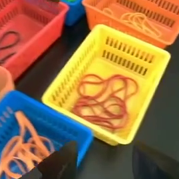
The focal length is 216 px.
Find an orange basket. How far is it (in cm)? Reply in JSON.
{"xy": [140, 12], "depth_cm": 40.0}
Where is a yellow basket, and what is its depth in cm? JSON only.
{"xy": [107, 85], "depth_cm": 32.9}
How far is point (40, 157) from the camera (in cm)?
26.9
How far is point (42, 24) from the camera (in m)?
0.380
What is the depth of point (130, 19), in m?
0.395
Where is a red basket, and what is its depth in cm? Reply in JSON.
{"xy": [11, 27], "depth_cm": 37.5}
